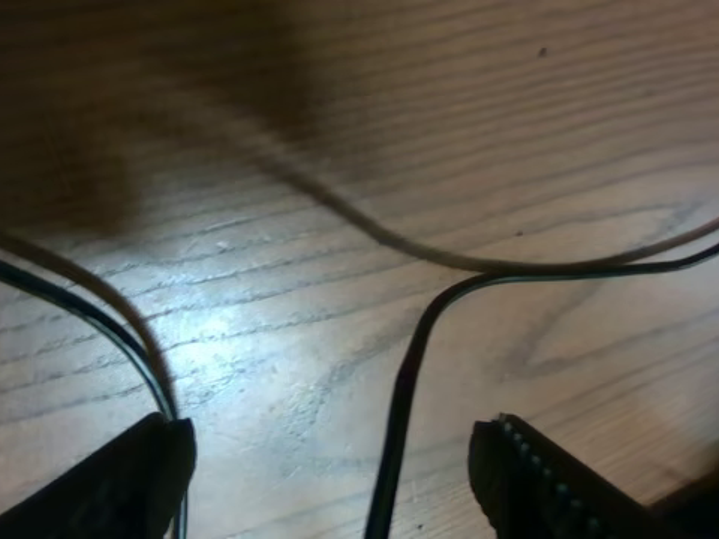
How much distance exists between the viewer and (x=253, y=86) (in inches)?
4.84

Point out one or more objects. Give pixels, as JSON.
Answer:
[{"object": "black cable", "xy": [399, 404]}]

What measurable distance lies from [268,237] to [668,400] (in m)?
0.24

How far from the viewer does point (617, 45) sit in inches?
6.45

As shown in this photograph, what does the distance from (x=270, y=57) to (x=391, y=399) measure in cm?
12.3

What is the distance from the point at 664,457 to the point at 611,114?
0.688 ft

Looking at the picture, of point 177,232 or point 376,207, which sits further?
point 376,207

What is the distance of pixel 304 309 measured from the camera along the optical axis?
15.2 centimetres

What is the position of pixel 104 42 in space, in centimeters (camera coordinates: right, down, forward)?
(-5.8, -5.1, 10.6)

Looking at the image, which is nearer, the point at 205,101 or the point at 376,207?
the point at 205,101

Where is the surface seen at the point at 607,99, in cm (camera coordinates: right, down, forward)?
(8.5, -5.8, 17.0)

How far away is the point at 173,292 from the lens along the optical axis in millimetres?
133

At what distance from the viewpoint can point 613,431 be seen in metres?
0.25

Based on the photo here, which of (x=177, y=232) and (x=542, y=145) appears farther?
(x=542, y=145)

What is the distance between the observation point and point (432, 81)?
14.2cm

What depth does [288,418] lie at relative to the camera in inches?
6.52

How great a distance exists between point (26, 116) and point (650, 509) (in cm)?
36.4

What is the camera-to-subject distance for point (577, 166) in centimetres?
17.6
